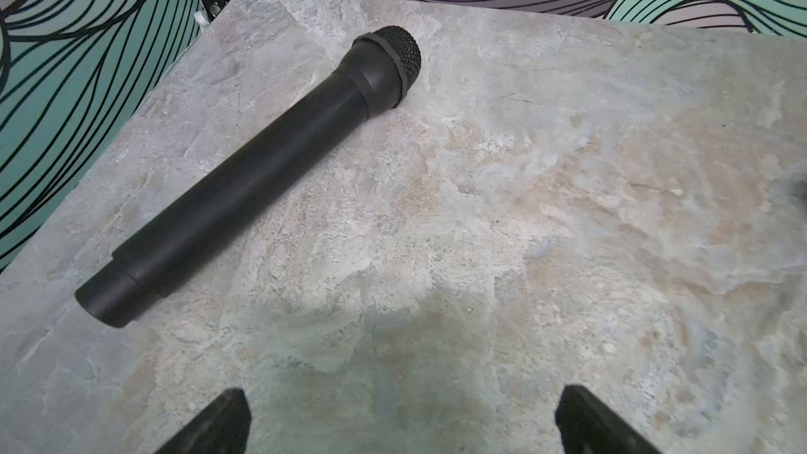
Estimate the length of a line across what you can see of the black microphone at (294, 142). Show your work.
Actual size ≈ 24.2 cm
Opposite edges: (96, 317), (413, 39)
Apparent size = sqrt((413 - 96)^2 + (317 - 39)^2) = 422 px
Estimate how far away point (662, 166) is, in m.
0.223
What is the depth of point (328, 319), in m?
0.165
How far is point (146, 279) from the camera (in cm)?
15.0
